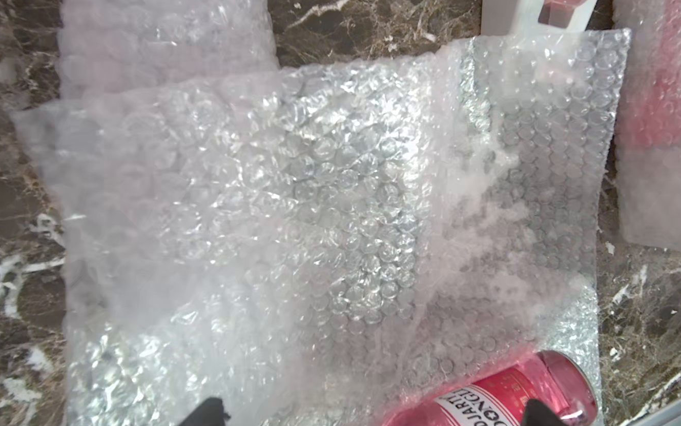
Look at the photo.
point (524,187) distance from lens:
24.4 cm
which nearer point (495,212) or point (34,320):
point (34,320)
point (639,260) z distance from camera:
27.9 cm
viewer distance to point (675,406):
31.4 cm
